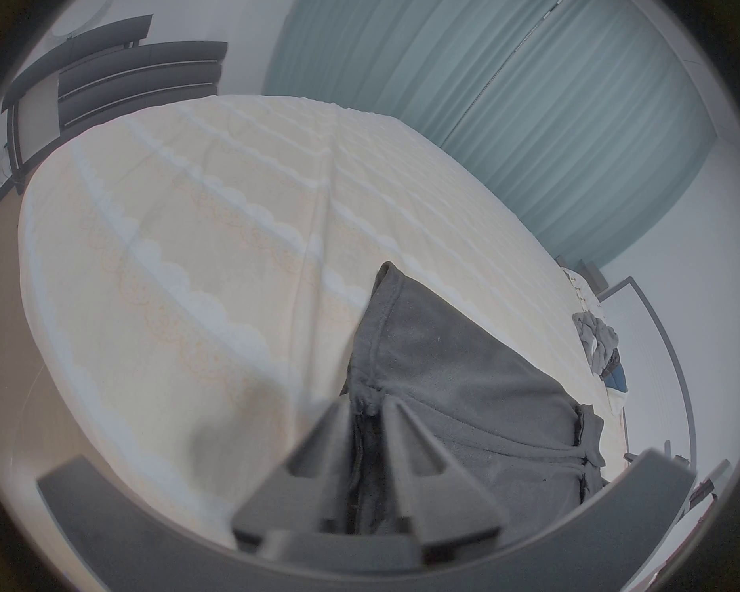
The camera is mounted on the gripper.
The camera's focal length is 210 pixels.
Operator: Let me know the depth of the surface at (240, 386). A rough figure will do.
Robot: 3 in
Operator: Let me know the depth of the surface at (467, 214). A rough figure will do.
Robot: 16 in
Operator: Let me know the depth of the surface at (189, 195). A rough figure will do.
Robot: 4 in
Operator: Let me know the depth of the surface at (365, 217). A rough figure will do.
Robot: 8 in
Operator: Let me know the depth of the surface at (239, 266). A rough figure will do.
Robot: 4 in
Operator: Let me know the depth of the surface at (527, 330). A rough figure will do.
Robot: 10 in
